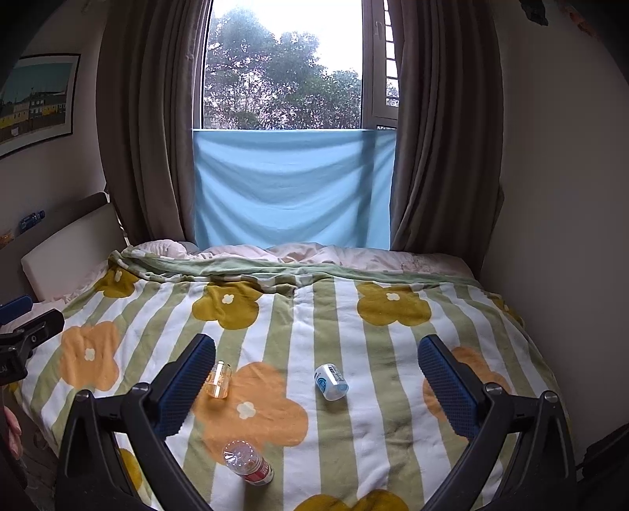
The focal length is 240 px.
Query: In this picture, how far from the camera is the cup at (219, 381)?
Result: 48.3 cm
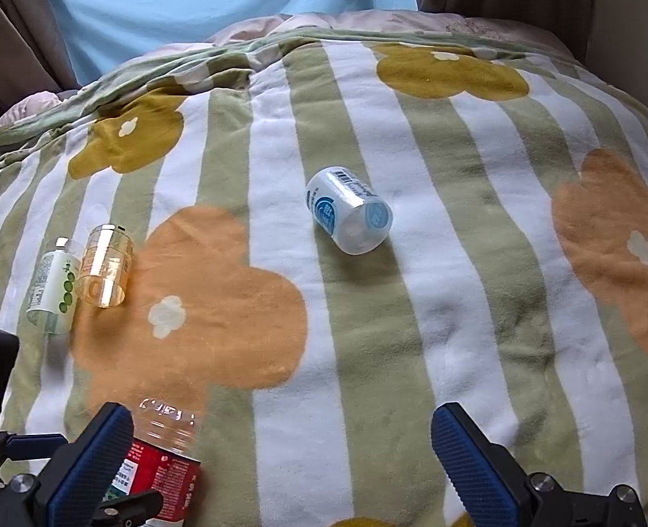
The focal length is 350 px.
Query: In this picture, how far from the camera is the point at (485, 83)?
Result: 43.2 cm
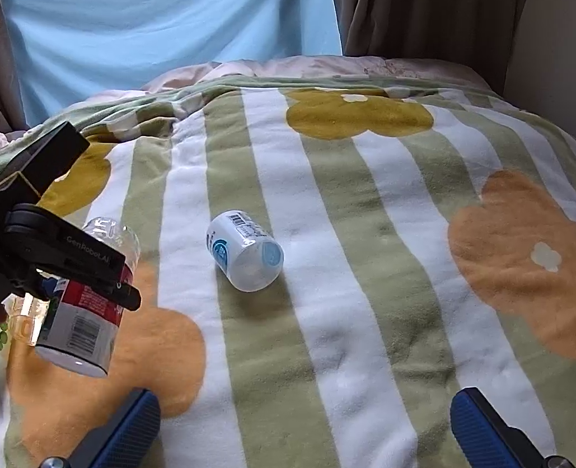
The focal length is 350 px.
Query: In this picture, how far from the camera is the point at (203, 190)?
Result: 46.2 cm
